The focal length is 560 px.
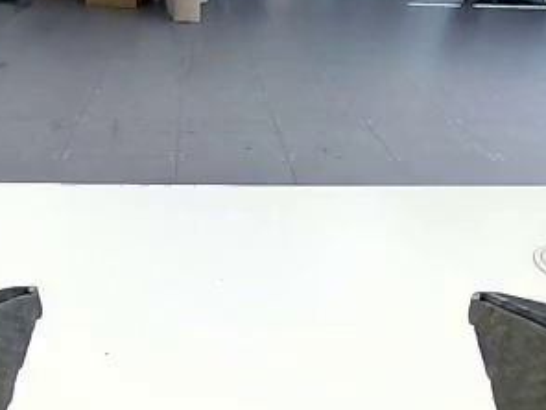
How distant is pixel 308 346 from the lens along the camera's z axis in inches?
12.36

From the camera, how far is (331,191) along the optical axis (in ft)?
1.622

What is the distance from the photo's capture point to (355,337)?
32.5cm

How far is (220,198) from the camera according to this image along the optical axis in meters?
0.472

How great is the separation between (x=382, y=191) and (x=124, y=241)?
229mm

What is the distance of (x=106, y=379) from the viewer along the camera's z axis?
0.926 feet

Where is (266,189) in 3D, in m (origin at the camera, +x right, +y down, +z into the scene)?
(-0.006, -0.013, 0.491)

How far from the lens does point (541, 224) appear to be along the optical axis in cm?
46.4

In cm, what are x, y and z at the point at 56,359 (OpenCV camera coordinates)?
(-11.8, 8.4, 29.5)

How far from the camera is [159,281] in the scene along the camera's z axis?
363mm

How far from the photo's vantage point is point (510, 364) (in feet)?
0.271

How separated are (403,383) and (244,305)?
0.108m

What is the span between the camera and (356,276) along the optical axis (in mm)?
382

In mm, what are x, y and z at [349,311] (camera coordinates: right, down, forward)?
(48, 67, 347)
